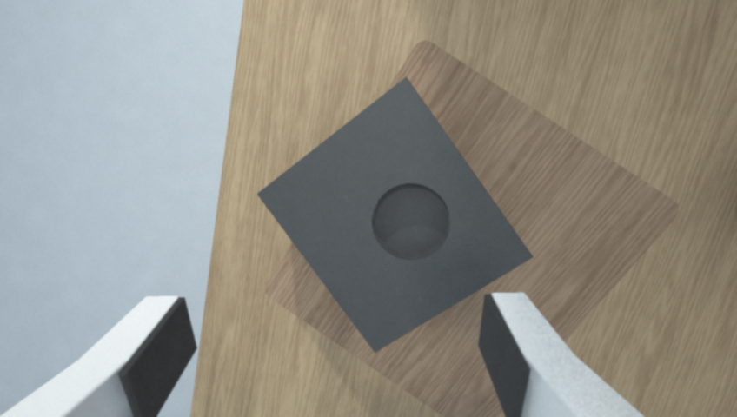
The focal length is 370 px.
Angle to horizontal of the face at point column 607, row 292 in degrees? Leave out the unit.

2

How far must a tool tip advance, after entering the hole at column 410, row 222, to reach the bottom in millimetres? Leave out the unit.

16

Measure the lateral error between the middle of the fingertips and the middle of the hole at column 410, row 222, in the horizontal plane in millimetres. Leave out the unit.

17

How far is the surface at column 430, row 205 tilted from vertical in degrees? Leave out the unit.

90

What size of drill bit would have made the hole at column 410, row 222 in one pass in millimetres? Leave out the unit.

54

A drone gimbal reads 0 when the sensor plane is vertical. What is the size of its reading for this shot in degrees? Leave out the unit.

78

